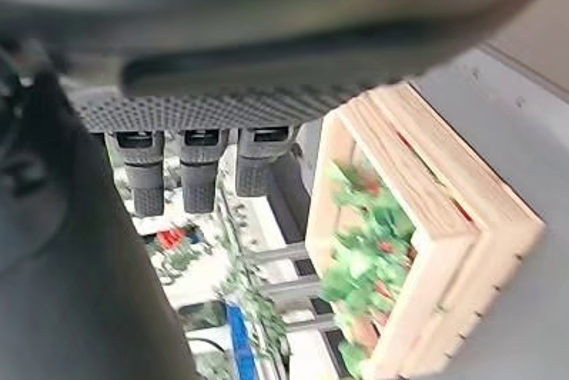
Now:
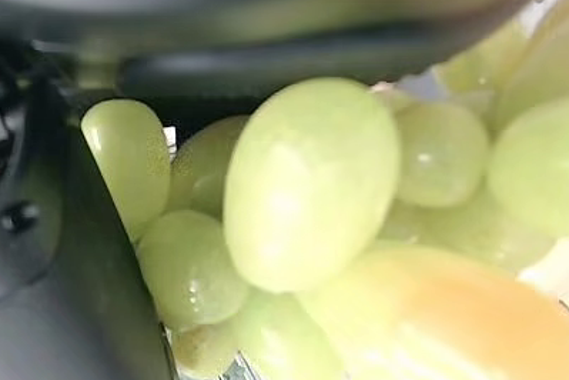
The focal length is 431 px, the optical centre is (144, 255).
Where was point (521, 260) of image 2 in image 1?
out of view
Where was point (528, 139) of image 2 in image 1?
out of view
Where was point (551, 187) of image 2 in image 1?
out of view
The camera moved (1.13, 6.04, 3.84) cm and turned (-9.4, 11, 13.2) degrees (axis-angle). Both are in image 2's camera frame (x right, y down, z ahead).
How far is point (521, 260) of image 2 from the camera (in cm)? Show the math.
Same point in image 1: out of view, so can't triangulate
Depth by eye ≈ 8.5 cm
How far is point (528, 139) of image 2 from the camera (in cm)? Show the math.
Same point in image 1: out of view, so can't triangulate
Depth by eye ≈ 7.2 cm
